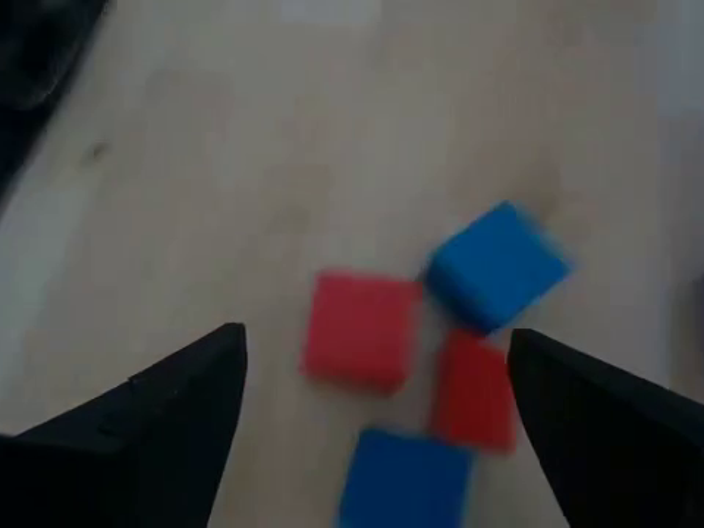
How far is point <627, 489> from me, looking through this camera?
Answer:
I'd estimate 7.1 cm.
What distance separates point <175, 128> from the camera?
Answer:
That's 19.0 cm.
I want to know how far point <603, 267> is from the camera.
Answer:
Its depth is about 17.7 cm.
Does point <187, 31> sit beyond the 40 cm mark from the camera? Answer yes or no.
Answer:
No
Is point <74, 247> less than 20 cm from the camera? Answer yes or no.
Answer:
Yes
